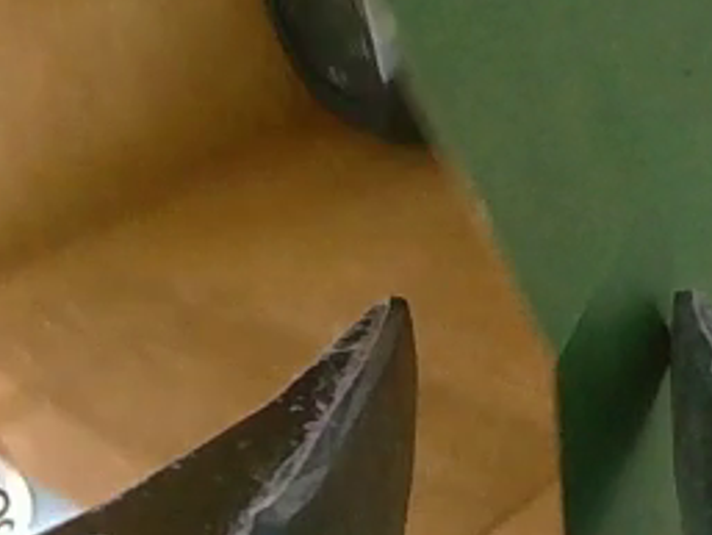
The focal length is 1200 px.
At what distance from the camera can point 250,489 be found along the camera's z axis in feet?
0.301

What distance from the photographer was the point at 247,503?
0.088m

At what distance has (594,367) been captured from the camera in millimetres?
137

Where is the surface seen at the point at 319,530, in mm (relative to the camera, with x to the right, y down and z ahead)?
(-2, 19, 91)

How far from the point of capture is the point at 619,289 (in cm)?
13.8

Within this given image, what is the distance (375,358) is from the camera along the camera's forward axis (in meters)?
0.124

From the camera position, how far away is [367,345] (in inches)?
4.91

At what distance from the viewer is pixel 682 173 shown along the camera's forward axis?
0.144 m

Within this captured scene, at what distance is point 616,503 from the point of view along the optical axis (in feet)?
0.473

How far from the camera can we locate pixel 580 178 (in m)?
0.130

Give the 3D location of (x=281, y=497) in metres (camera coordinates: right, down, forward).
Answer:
(-0.005, 0.016, 0.090)

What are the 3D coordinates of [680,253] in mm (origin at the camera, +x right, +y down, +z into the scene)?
(41, -2, 146)
